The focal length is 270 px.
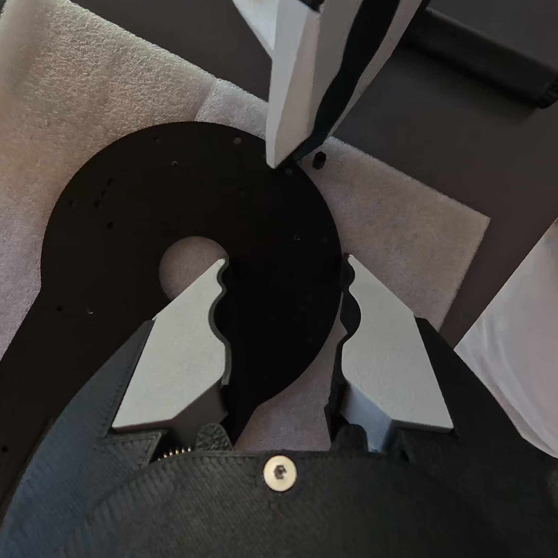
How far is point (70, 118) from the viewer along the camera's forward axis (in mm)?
151

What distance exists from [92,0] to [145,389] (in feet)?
0.672

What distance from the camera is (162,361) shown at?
0.078m

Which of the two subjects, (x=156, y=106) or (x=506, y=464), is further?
(x=156, y=106)

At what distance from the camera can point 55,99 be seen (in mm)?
151

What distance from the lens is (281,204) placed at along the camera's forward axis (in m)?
0.150

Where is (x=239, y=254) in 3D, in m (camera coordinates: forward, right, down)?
(0.150, -0.021, -0.013)

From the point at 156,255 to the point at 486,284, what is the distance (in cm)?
18.8

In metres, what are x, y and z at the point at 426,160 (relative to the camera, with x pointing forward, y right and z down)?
(0.154, 0.084, -0.067)

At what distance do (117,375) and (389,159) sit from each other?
0.161 m

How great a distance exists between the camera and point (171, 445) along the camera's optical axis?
0.064m

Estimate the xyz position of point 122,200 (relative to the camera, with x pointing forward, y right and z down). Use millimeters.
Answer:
(148, -82, -41)

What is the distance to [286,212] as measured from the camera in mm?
150

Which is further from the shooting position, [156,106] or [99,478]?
[156,106]

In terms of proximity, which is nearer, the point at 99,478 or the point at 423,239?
the point at 99,478

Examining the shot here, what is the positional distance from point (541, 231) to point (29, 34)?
0.302 metres

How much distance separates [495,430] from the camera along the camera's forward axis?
0.058 meters

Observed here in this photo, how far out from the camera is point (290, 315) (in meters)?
0.150

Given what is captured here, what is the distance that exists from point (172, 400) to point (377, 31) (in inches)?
5.88

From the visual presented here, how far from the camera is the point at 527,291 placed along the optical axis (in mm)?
201

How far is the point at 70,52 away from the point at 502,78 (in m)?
0.230
